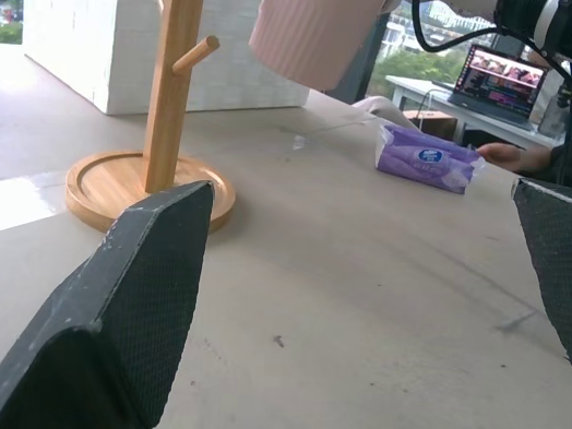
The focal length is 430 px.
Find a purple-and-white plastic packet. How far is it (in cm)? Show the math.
Location: (408, 153)
Endpoints: (377, 144), (473, 172)
Size in pixels = sqrt((473 - 377)^2 + (172 - 144)^2) = 100 px
Physical size ≈ 12.6 cm
Distance = focal length * physical size / size in pixels = 430 * 12.6 / 100 = 54.2 cm
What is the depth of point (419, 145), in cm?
55.2
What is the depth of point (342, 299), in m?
0.295
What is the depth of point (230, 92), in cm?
61.1
